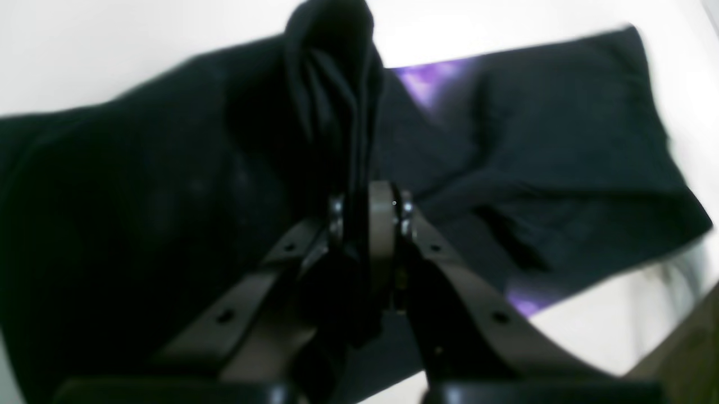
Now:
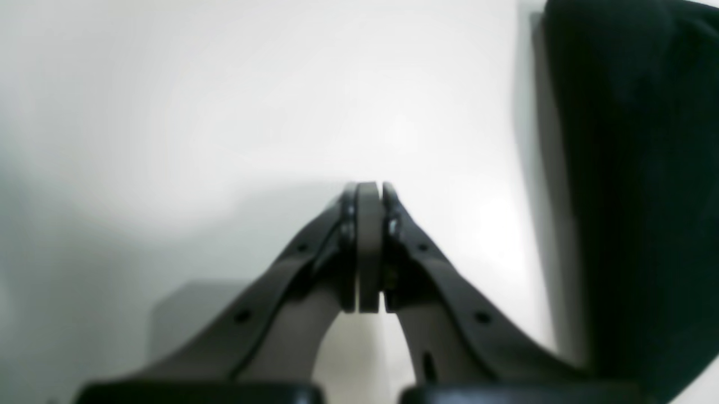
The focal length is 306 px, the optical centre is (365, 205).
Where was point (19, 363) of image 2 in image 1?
out of view
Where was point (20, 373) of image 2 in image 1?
out of view
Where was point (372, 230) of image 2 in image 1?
moved
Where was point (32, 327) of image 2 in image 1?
out of view
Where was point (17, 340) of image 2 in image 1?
out of view
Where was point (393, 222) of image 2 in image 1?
on the gripper
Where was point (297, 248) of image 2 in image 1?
on the gripper
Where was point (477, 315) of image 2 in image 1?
on the gripper
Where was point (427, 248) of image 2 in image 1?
on the gripper
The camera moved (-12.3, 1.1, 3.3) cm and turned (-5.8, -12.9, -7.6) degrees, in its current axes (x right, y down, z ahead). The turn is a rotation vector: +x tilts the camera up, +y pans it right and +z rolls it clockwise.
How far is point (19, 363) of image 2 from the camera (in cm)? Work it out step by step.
Match in image 1: out of view, so can't triangulate
Depth by eye ≈ 11.7 cm
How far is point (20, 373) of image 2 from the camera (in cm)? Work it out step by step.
Match in image 1: out of view, so can't triangulate
Depth by eye ≈ 11.7 cm
